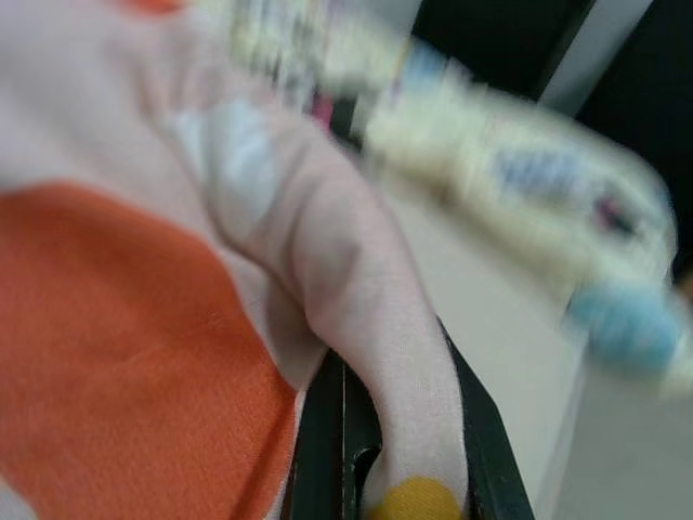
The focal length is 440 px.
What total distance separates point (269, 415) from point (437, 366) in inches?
1.37

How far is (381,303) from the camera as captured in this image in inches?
2.93

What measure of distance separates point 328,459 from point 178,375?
0.119 ft

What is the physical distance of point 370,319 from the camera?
7.2 cm

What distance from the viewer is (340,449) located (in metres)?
0.062

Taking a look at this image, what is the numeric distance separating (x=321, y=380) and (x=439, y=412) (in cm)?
1.9

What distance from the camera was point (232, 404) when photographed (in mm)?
86

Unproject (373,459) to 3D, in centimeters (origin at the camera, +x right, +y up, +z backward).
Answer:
(0.4, -2.9, -6.3)

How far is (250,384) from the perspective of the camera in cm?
8.5

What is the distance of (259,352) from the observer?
0.293ft

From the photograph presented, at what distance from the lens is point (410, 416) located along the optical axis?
2.56 inches

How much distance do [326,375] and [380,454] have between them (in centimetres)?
1.4

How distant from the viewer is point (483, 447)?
0.214ft

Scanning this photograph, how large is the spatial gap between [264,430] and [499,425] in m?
0.043

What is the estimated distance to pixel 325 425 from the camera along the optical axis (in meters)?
0.064

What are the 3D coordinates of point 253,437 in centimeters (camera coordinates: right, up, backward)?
(-1.8, -3.5, -8.4)

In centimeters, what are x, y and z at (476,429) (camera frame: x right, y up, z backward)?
(2.0, -2.7, -6.7)
